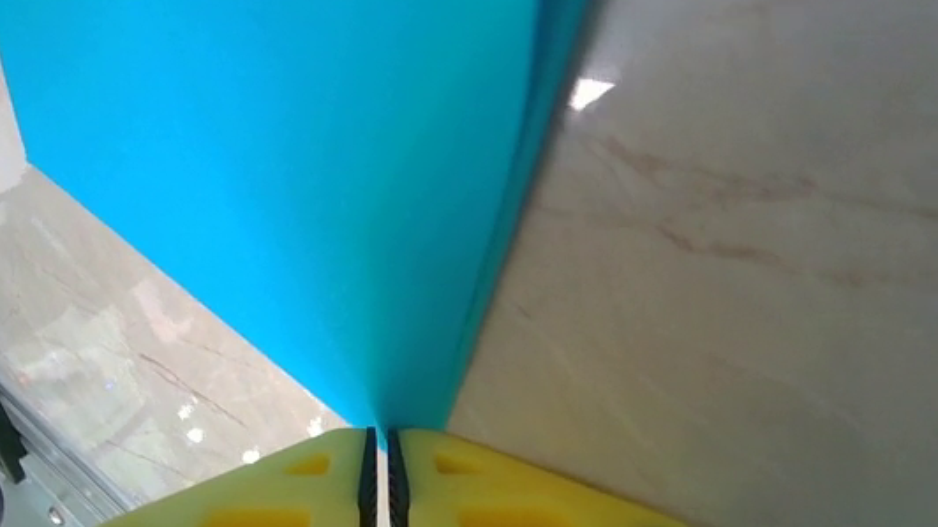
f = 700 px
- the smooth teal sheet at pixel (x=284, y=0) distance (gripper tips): 6 cm
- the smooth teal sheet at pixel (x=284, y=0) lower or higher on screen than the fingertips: higher
